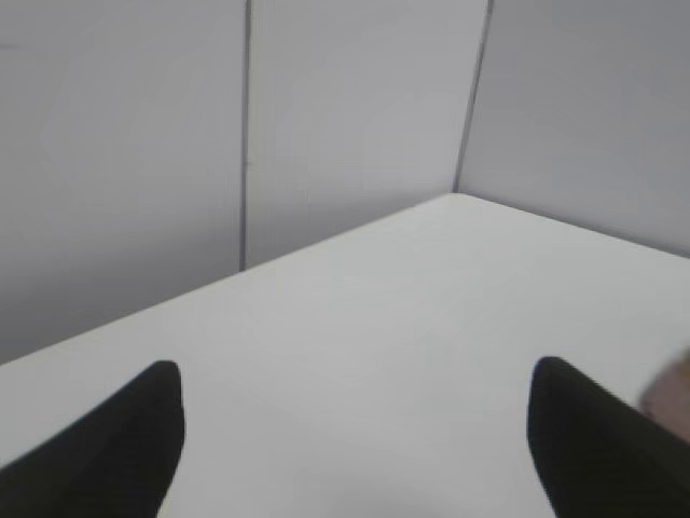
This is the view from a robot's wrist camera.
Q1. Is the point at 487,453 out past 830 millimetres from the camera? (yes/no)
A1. No

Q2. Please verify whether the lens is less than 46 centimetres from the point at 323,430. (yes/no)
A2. Yes

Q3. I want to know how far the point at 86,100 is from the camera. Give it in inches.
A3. Approximately 18.8 inches

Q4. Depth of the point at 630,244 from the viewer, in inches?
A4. Approximately 27.6 inches

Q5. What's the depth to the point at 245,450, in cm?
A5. Approximately 34.1 centimetres

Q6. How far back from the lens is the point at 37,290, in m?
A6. Approximately 0.499 metres

